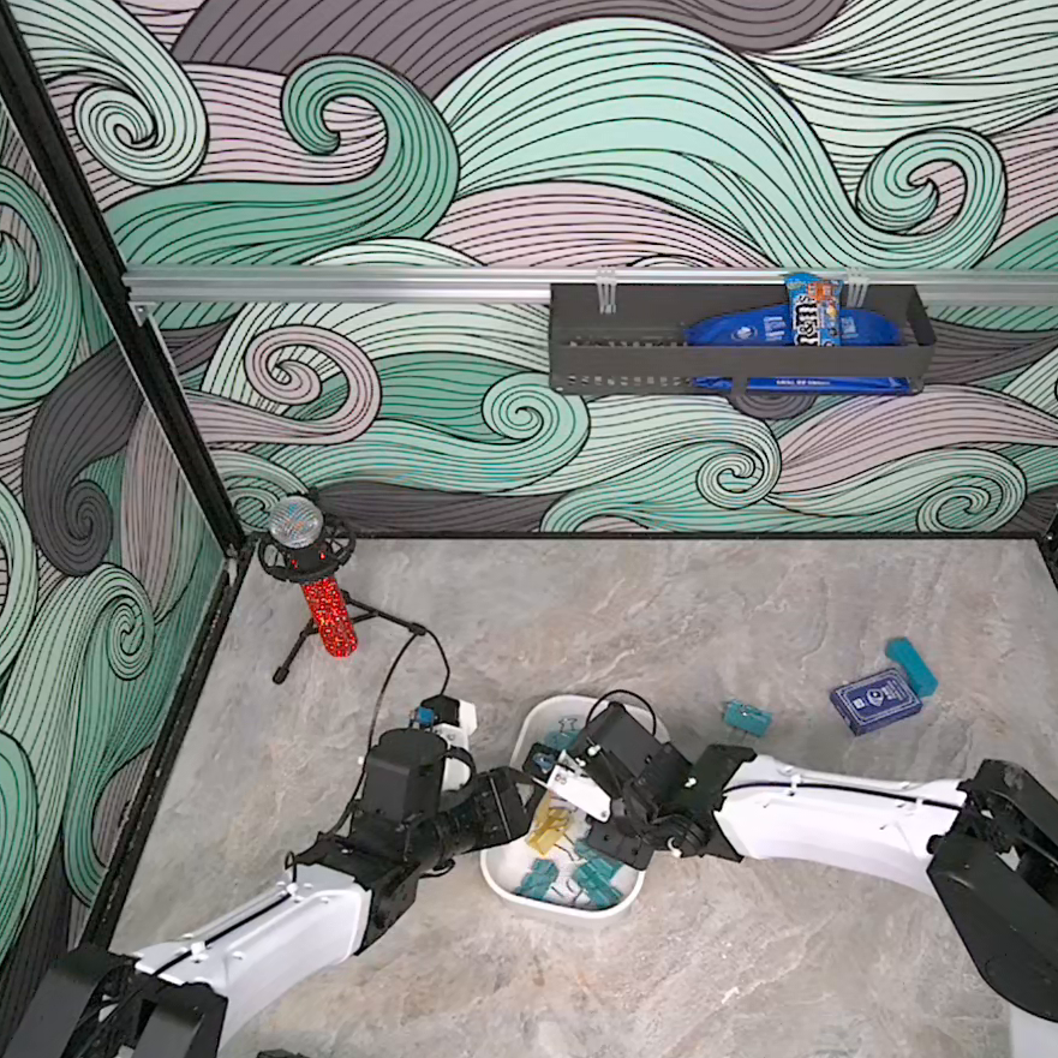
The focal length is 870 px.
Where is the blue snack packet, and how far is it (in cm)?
(814, 300), 92.1 cm
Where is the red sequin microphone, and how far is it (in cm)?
(304, 547), 87.6 cm
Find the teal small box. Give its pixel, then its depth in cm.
(920, 676), 106.6 cm
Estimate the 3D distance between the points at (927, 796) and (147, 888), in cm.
78.8
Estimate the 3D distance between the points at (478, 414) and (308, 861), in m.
0.659
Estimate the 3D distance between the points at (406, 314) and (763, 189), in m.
0.427
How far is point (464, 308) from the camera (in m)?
1.019
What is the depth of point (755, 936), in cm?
87.6
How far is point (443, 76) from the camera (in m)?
0.833
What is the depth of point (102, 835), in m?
0.968
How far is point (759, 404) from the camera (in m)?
1.128
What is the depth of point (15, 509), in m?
0.826
